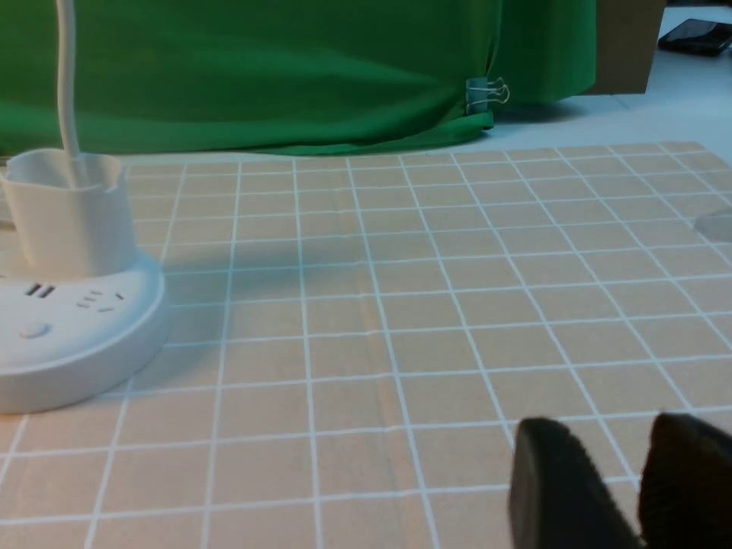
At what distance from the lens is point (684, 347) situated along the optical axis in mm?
409

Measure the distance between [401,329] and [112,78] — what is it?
1.201 feet

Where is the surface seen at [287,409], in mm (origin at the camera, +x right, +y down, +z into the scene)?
(-41, 71, 360)

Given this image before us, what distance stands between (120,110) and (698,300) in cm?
49.2

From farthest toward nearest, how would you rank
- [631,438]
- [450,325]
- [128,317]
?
[450,325]
[128,317]
[631,438]

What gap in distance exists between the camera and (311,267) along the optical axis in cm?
47.6

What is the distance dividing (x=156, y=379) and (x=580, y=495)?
0.324 metres

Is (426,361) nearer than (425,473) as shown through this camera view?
No

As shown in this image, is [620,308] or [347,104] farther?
[347,104]

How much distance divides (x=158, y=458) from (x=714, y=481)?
28.7cm

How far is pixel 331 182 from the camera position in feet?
1.928

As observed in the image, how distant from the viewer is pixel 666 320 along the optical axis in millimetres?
431

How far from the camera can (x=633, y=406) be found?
0.366 metres

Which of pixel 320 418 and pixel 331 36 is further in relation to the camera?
pixel 331 36

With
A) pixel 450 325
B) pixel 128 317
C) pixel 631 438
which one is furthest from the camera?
pixel 450 325

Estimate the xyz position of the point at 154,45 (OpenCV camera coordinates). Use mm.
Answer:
(-181, -196, 595)

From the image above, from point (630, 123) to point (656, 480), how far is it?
2.208 feet

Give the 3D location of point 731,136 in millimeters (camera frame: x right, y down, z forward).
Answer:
(355, -134, 684)

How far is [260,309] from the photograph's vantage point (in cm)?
43.4

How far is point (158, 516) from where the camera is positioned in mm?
303

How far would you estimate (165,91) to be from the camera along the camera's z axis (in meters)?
0.615

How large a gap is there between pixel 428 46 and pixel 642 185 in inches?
8.78

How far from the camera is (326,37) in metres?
0.613
